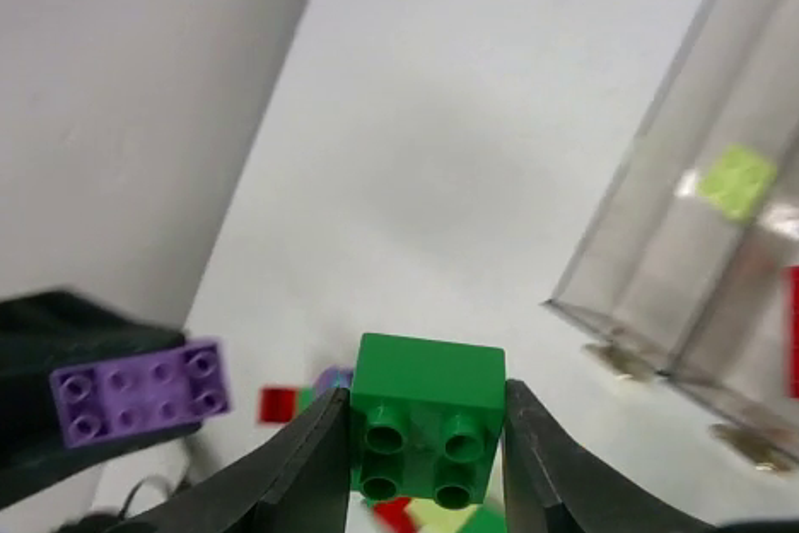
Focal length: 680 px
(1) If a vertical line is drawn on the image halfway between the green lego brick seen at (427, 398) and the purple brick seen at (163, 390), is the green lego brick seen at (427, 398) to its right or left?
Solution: right
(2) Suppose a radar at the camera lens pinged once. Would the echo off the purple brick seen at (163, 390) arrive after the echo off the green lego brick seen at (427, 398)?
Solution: yes
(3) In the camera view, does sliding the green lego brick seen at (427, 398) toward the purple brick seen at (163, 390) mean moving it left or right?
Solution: left
